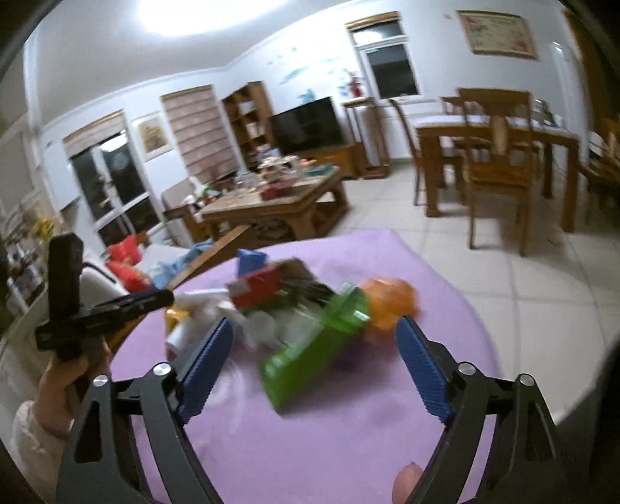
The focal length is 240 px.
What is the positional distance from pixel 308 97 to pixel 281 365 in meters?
4.033

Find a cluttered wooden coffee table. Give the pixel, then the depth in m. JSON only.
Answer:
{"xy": [278, 201], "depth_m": 1.813}

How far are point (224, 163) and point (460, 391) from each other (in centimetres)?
452.2

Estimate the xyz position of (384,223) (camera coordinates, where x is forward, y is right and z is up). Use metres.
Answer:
(2.000, 0.625, 0.315)

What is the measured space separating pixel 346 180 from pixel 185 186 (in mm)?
2446

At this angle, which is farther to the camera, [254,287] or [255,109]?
[255,109]

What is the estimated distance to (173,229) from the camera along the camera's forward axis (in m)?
2.973

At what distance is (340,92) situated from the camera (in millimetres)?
2936

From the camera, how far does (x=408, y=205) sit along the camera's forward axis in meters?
2.158

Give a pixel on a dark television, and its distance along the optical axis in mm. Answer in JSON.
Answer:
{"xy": [306, 124], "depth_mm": 3216}

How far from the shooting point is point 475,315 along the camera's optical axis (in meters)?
0.224

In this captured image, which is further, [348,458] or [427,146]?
[427,146]

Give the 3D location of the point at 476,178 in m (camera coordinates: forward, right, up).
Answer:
(1.139, 0.996, 0.494)

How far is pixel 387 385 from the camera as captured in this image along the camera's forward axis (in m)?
0.198

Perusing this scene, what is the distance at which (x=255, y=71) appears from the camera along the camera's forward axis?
3239 millimetres

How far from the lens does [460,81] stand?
203.4 cm

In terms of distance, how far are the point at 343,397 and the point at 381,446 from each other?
0.064 metres

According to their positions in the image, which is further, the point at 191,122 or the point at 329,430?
the point at 191,122

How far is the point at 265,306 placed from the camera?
0.924 feet
